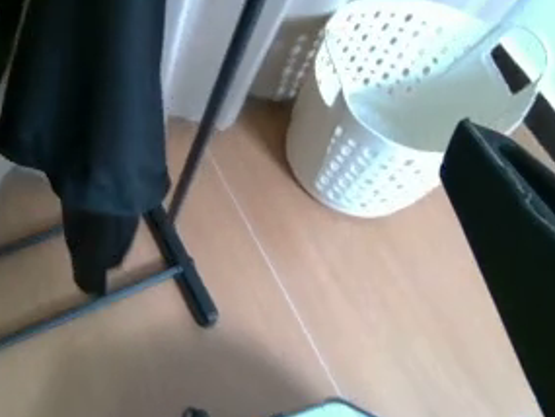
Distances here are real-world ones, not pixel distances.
- Based on this photo, what's the distance between the point at (273, 166) and the point at (273, 117)?
- That's roughly 0.14 meters.
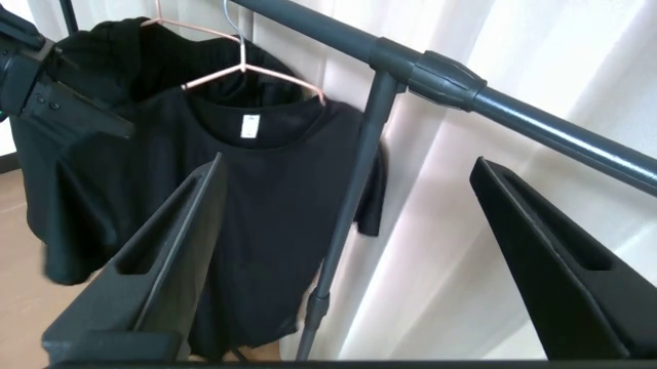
- Based on this photo, what's the distance between the point at (31, 304) and the point at (26, 293)?
- That's roughly 0.06 meters.
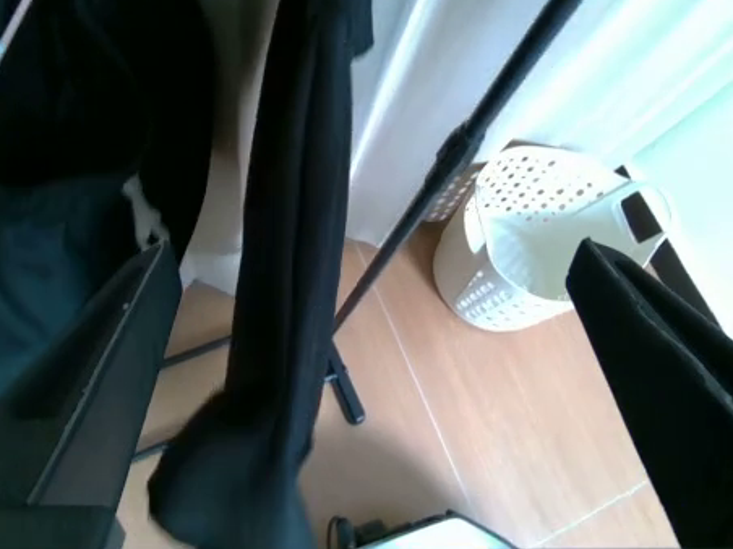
- Based on this photo, what's the distance between the point at (4, 203) and the point at (672, 110)?
- That's roughly 1.31 meters.
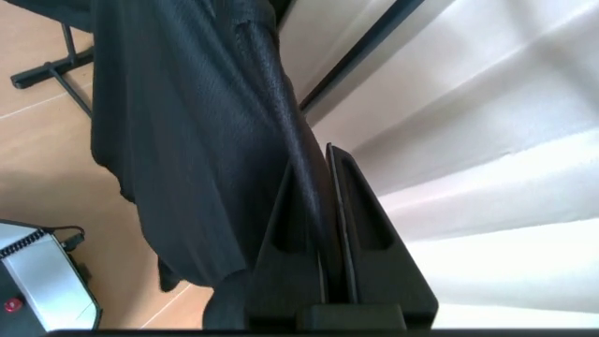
- Based on this photo, what's the distance between the point at (67, 109) and the point at (53, 65)?
- That's roughly 0.17 meters.
